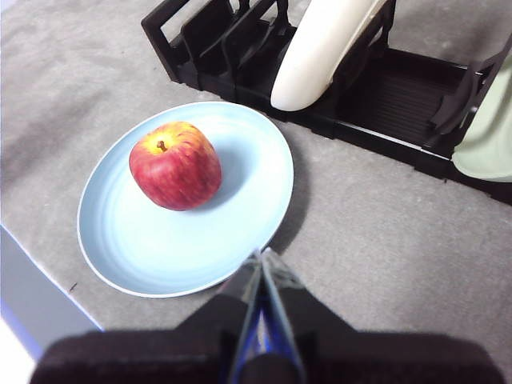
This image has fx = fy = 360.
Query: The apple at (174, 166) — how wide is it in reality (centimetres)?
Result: 6.7 cm
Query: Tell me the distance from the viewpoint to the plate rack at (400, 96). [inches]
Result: 13.5 in
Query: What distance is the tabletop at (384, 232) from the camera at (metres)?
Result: 0.283 m
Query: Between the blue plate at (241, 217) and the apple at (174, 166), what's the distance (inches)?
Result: 2.9 in
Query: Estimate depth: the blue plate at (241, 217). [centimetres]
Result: 31.1 cm
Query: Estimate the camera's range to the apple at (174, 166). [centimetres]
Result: 27.5 cm
